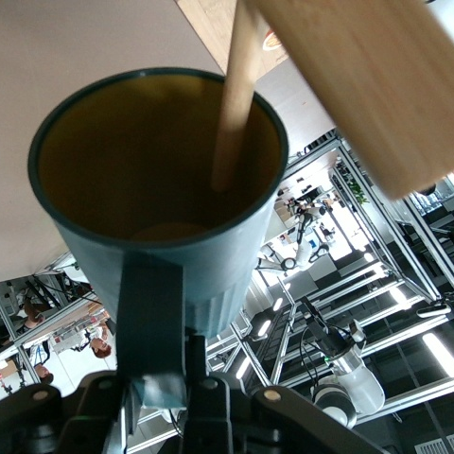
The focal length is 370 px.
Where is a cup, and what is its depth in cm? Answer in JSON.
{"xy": [112, 264], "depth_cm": 10.4}
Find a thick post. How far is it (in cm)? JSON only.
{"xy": [375, 86], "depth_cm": 6.6}
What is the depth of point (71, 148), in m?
0.14
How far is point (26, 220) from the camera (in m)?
0.76
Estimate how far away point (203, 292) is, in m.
0.12
